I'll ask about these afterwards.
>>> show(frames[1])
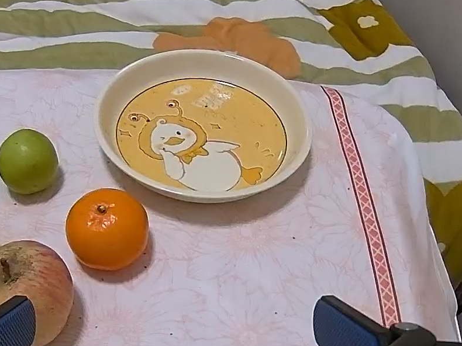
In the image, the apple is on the left.
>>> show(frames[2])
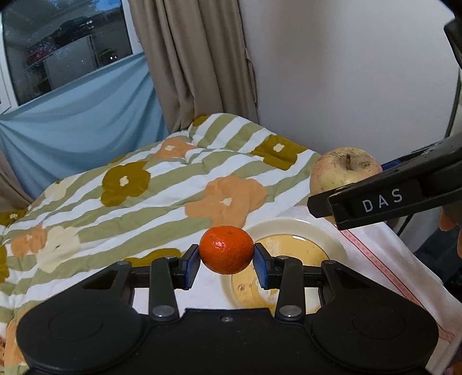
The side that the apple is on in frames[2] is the right.
